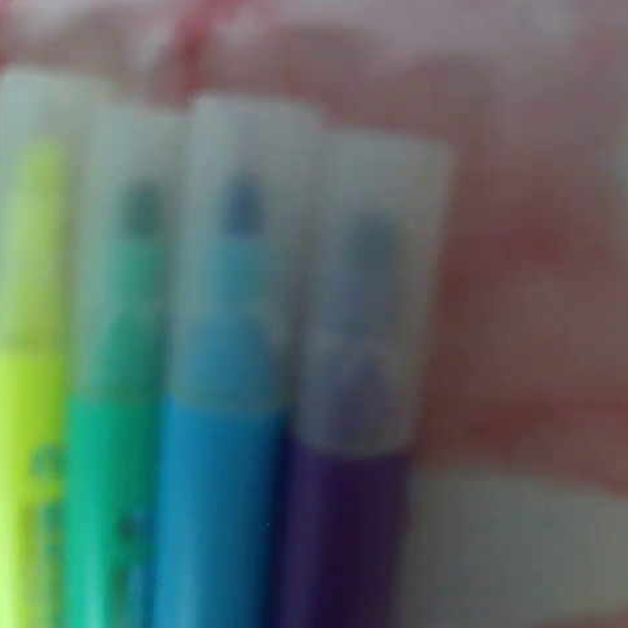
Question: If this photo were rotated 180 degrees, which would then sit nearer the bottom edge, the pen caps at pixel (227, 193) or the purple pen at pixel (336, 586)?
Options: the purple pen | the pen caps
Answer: the pen caps

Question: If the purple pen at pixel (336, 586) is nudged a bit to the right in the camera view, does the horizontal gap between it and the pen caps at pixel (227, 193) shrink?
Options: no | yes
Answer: no

